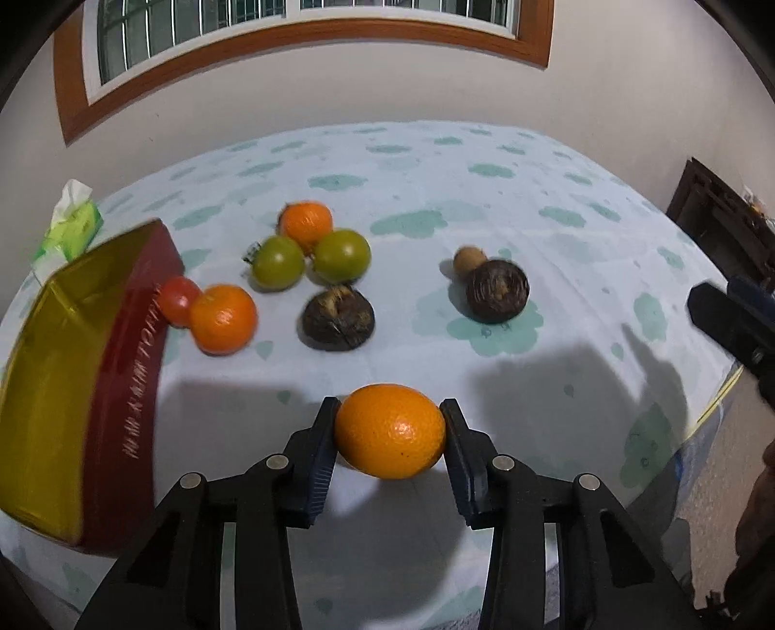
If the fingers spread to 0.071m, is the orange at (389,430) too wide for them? no
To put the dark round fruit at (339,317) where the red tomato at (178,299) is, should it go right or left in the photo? left
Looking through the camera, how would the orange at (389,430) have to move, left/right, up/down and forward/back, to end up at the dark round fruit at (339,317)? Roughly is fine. 0.03m left, 0.04m up, 0.06m forward
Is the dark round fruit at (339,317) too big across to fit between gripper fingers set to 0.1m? no
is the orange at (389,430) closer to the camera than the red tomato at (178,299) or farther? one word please closer
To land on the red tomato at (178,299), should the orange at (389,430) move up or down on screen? up
